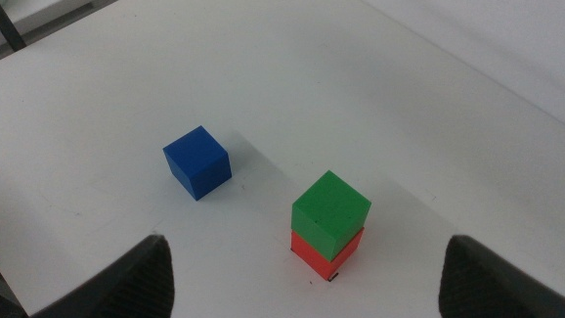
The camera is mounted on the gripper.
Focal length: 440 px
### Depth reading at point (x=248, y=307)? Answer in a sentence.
The camera is 43.6 cm from point (x=248, y=307).

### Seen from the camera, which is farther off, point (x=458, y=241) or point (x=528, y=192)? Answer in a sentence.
Point (x=528, y=192) is further away.

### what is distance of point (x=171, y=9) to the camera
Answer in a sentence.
It's 66.2 cm away.

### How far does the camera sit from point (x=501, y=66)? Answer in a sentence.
The depth is 57.8 cm.

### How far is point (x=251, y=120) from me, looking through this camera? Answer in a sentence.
I'd estimate 55.6 cm.

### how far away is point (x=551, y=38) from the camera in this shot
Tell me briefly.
50.6 cm or so.

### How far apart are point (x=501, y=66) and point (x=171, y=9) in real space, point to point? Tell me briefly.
Roughly 47.2 cm in a straight line.

